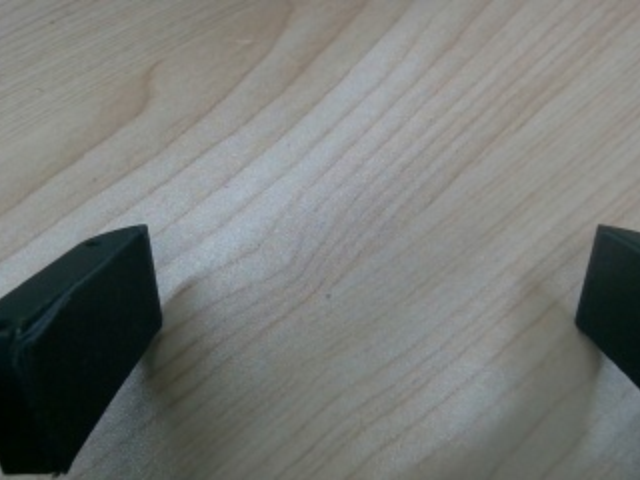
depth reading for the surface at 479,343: 10.4 centimetres
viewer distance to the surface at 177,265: 11.3 centimetres
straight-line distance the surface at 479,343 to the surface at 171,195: 9.0 centimetres
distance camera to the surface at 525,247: 11.4 centimetres
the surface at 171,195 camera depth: 12.2 centimetres
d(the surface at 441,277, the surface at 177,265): 6.8 centimetres
